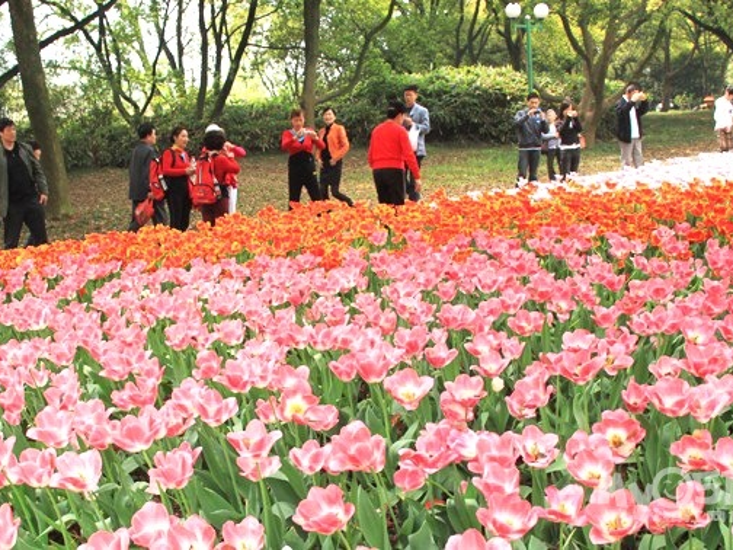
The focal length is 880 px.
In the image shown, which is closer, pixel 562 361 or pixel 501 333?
pixel 562 361

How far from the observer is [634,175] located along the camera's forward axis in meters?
9.34

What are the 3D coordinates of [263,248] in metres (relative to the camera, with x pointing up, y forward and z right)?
(0.18, 5.84, -0.68)

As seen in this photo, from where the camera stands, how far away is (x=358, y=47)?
27885 millimetres

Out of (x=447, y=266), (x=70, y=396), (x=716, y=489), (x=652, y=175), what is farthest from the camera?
(x=652, y=175)

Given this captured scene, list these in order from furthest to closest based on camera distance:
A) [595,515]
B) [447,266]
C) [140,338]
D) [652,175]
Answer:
[652,175] > [447,266] > [140,338] > [595,515]

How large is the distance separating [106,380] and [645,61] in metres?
23.8

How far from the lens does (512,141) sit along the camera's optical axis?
25318mm

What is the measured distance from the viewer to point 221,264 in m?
5.41

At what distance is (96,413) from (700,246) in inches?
157

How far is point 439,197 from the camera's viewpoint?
7208 mm

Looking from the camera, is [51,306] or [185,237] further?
[185,237]

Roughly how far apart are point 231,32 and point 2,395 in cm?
2909

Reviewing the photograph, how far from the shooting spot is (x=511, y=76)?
1035 inches

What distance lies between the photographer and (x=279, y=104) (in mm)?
25641

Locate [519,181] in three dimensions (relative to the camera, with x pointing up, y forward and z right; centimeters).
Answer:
(96, 910, 157)

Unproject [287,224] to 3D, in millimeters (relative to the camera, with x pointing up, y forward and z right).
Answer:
(374, 6533, -591)

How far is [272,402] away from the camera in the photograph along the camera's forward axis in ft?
7.22

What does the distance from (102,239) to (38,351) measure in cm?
395

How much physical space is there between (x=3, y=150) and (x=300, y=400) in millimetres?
7546

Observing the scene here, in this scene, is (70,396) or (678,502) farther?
(70,396)

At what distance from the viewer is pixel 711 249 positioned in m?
3.95

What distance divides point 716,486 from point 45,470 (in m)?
1.49
